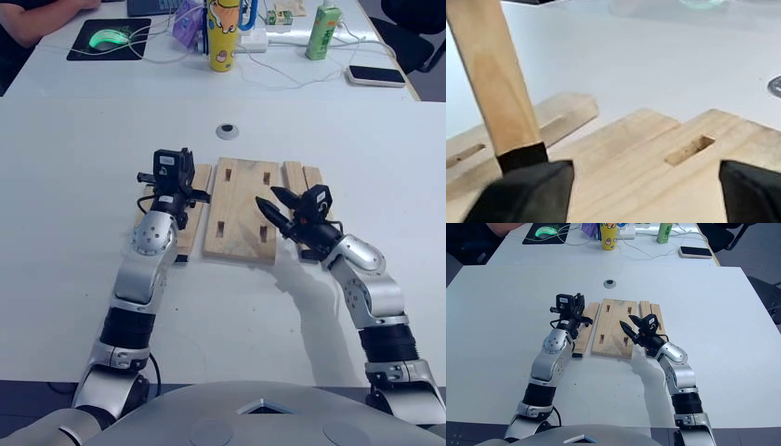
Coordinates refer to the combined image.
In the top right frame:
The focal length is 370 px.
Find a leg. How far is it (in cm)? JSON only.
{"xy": [491, 67], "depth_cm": 17.9}
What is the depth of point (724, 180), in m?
0.100
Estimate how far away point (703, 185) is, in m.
0.188
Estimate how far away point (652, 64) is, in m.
0.409
